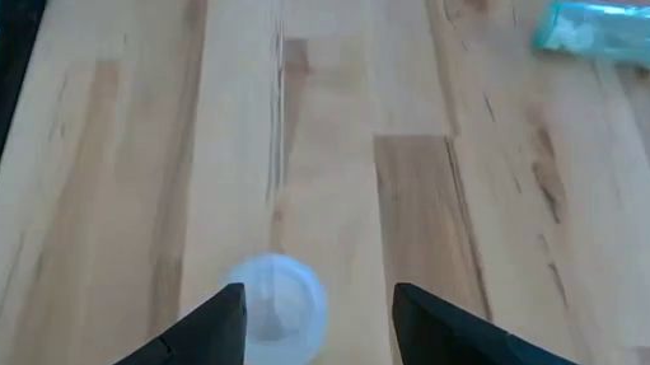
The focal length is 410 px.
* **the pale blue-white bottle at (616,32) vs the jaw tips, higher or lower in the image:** higher
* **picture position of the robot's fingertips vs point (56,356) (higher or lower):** higher
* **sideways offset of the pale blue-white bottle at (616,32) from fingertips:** right by 0.155 metres
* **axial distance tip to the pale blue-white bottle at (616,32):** 0.133 metres
